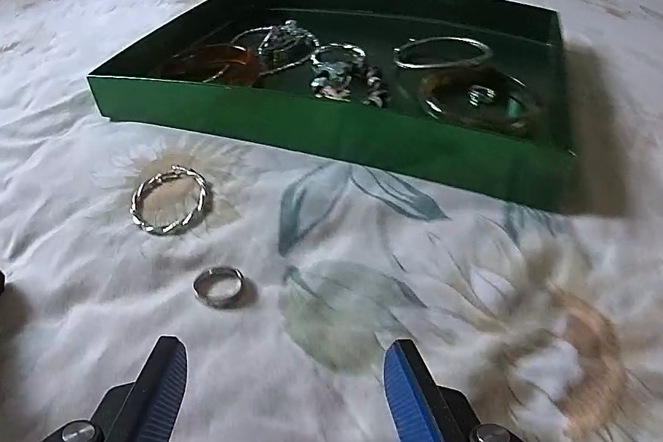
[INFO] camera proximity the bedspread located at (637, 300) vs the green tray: bedspread
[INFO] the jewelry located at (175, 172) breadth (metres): 0.042
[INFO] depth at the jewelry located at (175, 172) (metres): 0.232
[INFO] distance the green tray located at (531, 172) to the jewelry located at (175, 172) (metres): 0.176
